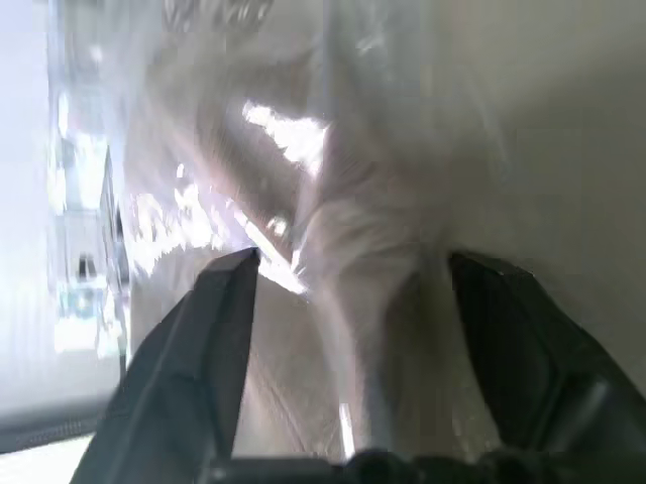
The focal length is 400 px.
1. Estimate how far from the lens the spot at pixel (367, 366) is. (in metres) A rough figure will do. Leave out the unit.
0.10
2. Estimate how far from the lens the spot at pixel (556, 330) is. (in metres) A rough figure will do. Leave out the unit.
0.07
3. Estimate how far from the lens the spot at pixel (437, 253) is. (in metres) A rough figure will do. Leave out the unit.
0.10
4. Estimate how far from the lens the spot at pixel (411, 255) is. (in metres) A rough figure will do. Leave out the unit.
0.10
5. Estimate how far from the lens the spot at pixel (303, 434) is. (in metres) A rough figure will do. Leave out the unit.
0.12
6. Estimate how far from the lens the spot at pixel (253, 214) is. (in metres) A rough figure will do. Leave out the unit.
0.13
